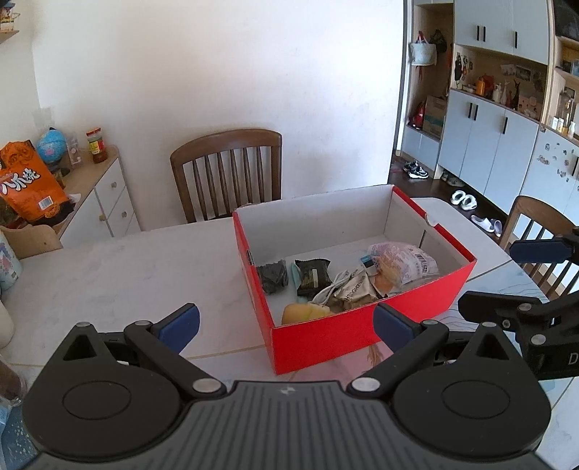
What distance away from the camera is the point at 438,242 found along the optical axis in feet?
1.167

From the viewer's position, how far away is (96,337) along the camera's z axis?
0.073m

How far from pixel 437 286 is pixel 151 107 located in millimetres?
1087

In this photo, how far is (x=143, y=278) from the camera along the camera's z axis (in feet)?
1.373

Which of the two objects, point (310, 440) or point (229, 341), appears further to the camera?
point (229, 341)

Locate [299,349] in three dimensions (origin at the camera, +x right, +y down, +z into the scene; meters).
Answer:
(0.013, 0.112, 0.263)

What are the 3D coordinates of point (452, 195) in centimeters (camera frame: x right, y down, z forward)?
(149.3, -40.5, 208.5)

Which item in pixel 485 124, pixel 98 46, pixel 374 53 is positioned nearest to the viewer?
pixel 98 46

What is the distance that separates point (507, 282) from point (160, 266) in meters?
0.652

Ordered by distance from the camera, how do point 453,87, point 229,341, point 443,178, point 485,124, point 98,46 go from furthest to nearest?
point 443,178 > point 453,87 > point 485,124 > point 98,46 > point 229,341

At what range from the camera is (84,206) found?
2.070 ft

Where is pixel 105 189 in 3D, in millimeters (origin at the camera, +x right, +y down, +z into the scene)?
(-637, -180, 794)

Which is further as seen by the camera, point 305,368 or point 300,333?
point 305,368

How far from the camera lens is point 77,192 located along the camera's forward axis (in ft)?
2.160

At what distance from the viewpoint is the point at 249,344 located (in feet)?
1.084

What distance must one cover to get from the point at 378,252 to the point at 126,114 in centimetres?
104.6

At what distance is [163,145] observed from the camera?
981 millimetres

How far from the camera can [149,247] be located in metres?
0.485

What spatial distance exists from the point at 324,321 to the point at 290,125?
1014 mm

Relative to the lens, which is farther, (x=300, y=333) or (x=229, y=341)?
(x=229, y=341)

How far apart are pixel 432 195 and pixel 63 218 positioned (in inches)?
101.91

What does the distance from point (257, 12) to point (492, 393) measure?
115.1 cm

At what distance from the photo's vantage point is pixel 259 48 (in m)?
0.846
